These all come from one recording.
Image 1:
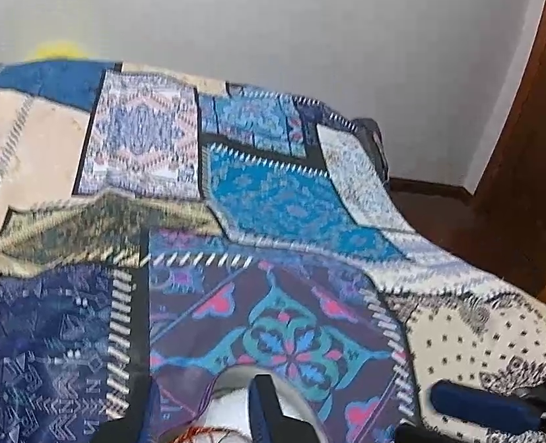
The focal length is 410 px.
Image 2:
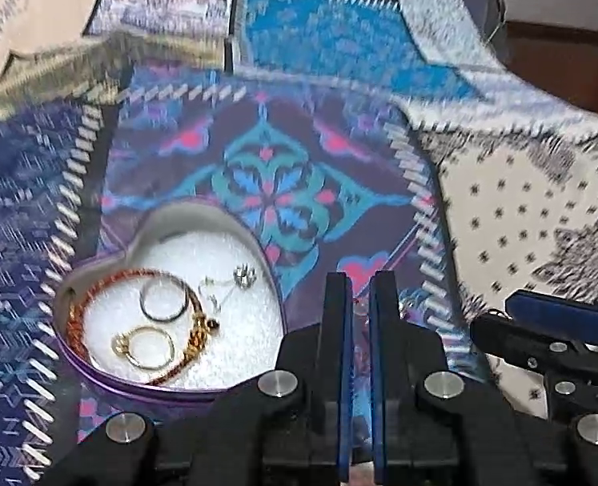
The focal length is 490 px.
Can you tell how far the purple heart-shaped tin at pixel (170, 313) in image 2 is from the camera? Roughly 8.1 inches.
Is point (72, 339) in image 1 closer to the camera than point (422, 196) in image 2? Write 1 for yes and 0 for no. 1
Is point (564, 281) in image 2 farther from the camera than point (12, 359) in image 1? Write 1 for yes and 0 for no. 1
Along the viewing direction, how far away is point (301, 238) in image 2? Roughly 10.3 inches.
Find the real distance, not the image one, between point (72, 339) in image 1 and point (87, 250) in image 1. Roughly 3.8 inches.
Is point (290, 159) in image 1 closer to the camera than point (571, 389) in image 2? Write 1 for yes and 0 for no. 0
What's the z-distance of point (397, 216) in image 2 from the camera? Roughly 11.0 inches.
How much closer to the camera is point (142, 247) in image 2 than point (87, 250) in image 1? 2.9 inches.
